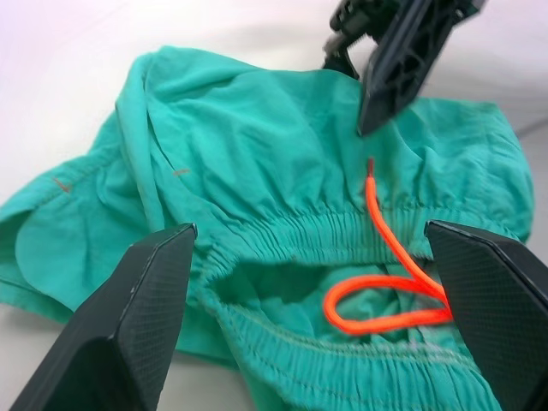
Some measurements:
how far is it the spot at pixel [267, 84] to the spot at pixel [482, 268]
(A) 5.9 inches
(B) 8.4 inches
A
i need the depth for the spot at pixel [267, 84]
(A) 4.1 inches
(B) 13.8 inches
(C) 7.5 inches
C
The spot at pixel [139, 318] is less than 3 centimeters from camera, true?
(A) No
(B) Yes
A
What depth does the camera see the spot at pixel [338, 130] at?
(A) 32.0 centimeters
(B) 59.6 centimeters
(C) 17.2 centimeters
C
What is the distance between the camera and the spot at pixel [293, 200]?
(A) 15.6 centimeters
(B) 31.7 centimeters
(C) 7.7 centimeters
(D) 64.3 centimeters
A
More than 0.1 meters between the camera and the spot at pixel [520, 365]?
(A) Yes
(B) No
B
